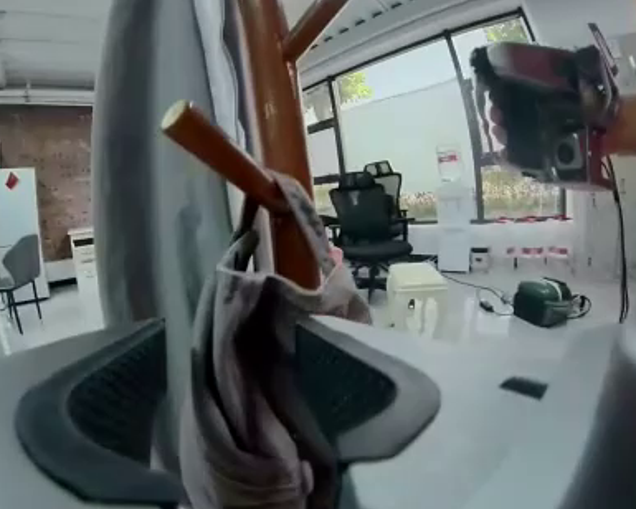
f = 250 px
Prompt: Checking: how far is the point at [63, 273] from my camera right now? Roughly is fine.
Response: Approx. 2.0m.

Prompt: Is the point at [387, 156] nearer the camera than the point at [425, 28] is? True or false?
Response: False.

Prompt: Depth check: which is nearer the camera, the point at [389, 141] or the point at [375, 230]?
Response: The point at [375, 230].

Prompt: Tell me how far it is between the point at [430, 161] and the point at [389, 141]. Roughly is fine.
Response: Approx. 0.6m.

Prompt: Distance of the point at [63, 273] relative to the point at [425, 28]? Roughly is fine.
Response: Approx. 5.2m.

